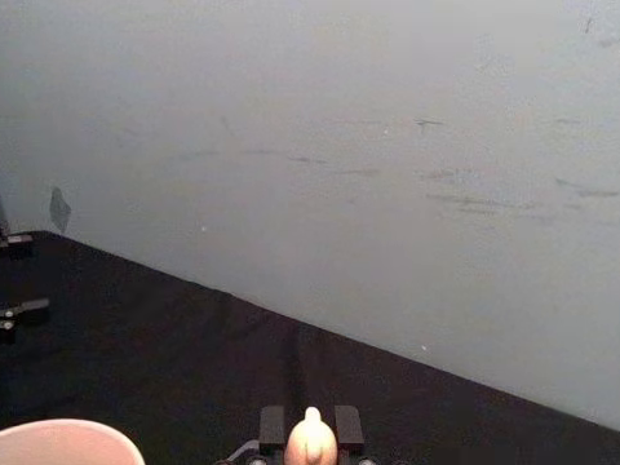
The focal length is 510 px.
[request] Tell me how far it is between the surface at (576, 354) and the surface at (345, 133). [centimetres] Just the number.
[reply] 26.1
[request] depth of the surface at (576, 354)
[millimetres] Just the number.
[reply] 398
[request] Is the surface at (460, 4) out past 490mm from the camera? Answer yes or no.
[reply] no
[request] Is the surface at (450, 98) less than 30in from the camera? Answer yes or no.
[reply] yes
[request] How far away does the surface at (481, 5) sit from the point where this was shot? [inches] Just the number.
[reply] 14.5
